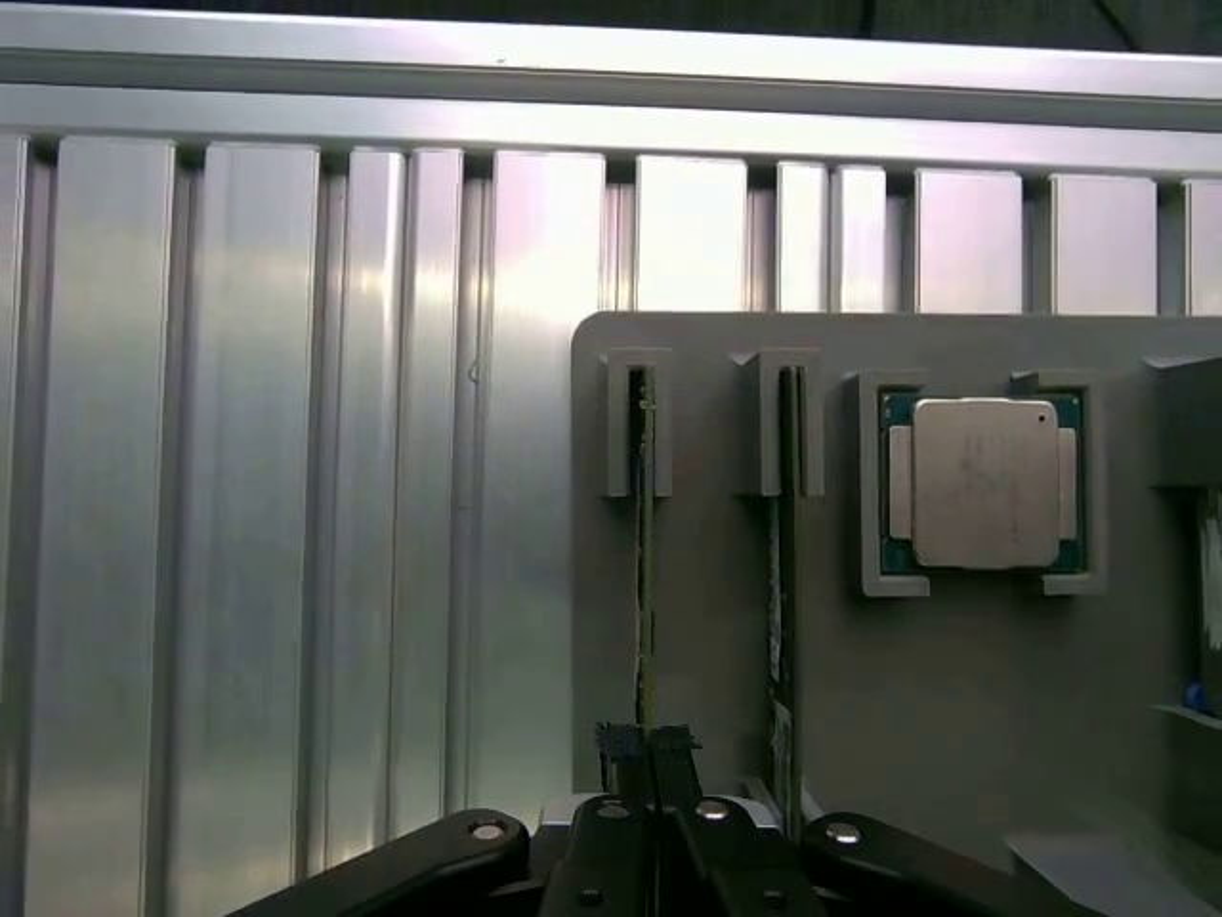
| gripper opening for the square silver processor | 3.8 cm. |
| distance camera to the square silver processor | 18.9 cm. |
